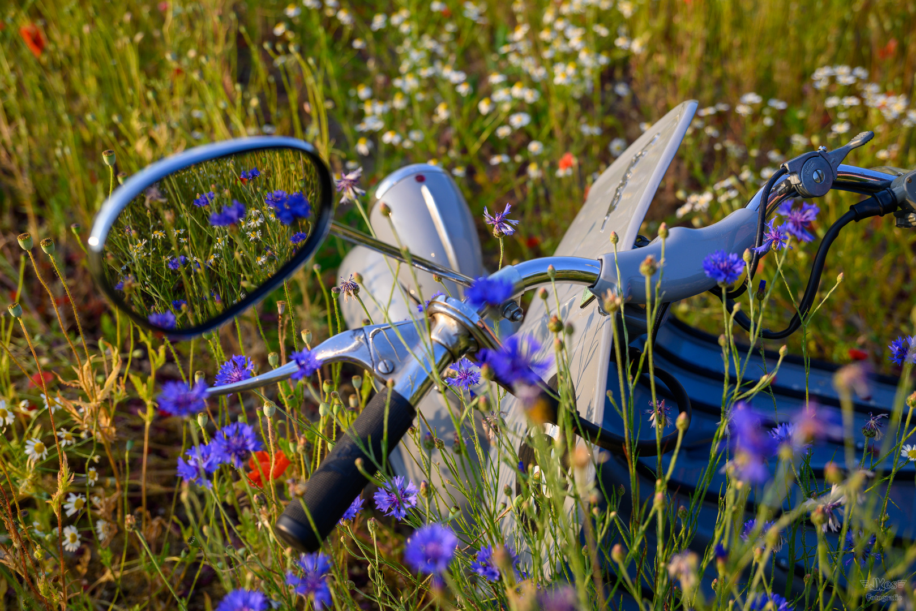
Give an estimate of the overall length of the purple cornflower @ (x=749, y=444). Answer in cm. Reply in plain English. 3.9 cm, roughly.
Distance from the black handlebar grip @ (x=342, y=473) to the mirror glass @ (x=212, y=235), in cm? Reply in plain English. Roughly 18.4 cm in a straight line.
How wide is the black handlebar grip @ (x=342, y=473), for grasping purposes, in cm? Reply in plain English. Just about 2.7 cm.
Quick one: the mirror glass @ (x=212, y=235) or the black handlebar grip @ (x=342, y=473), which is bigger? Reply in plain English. the mirror glass
